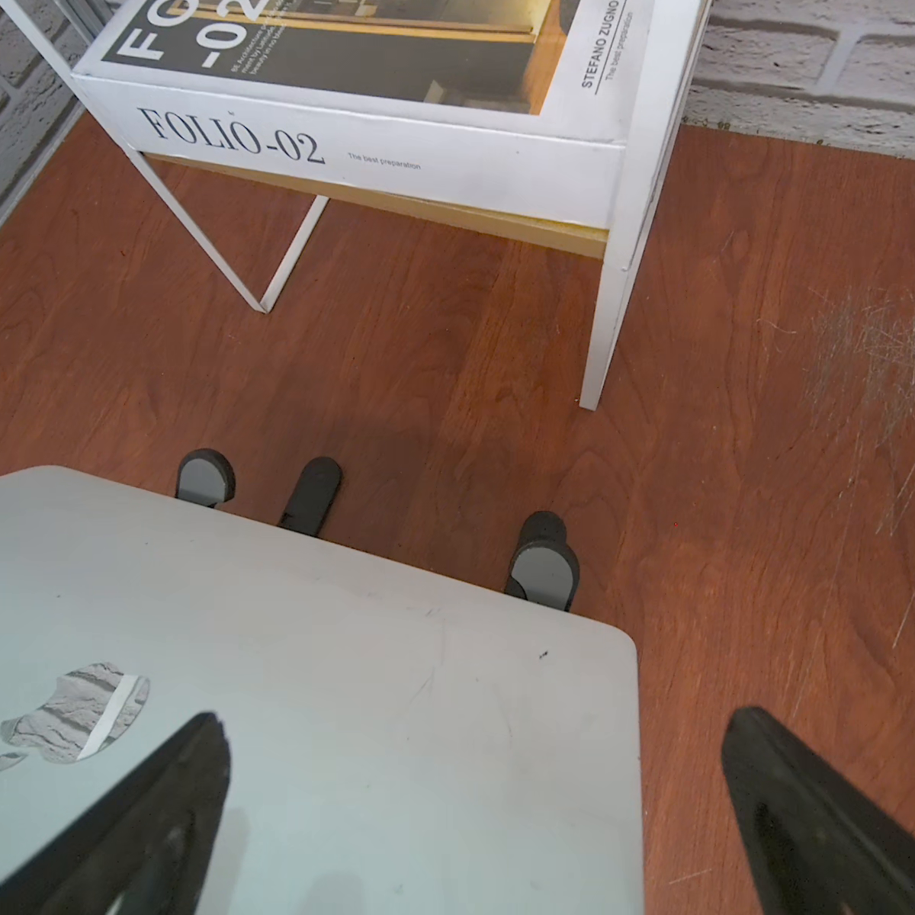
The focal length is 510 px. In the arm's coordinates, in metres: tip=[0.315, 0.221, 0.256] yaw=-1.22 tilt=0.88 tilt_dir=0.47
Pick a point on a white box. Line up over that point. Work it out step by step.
White box: pixel (438, 100)
Spot straight below the gripper: (539, 704)
Offset right in the picture: about -0.028 m
Offset up in the picture: about 0.224 m
Picture right, in the arm's axes = (cos(yaw), sin(yaw)) = (cos(-1.22), sin(-1.22)) = (0.344, -0.939)
Picture up, in the arm's axes = (-sin(yaw), cos(yaw)) = (0.939, 0.344)
Move = offset right * picture right + offset up * picture up = -0.028 * (0.344, -0.939) + 0.224 * (0.939, 0.344) = (0.201, 0.103) m
Target = tip + move = (0.315, 0.221) + (0.201, 0.103) = (0.516, 0.324) m
Distance to move = sqrt(0.201^2 + 0.103^2) = 0.226 m
Lined up before moving (within 0.02 m)? 0.226 >= 0.02, so no
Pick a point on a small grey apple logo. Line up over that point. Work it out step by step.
Small grey apple logo: pixel (82, 719)
Spot straight below the gripper: (539, 704)
Offset right in the picture: about -0.125 m
Offset up in the picture: about -0.001 m
Picture right, in the arm's axes = (cos(yaw), sin(yaw)) = (cos(-1.22), sin(-1.22)) = (0.344, -0.939)
Picture up, in the arm's axes = (-sin(yaw), cos(yaw)) = (0.939, 0.344)
Move = offset right * picture right + offset up * picture up = -0.125 * (0.344, -0.939) + (-0.001) * (0.939, 0.344) = (-0.044, 0.117) m
Target = tip + move = (0.315, 0.221) + (-0.044, 0.117) = (0.271, 0.338) m
Distance to move = sqrt((-0.044)^2 + 0.117^2) = 0.125 m
Lined up before moving (within 0.02 m)? 0.125 >= 0.02, so no
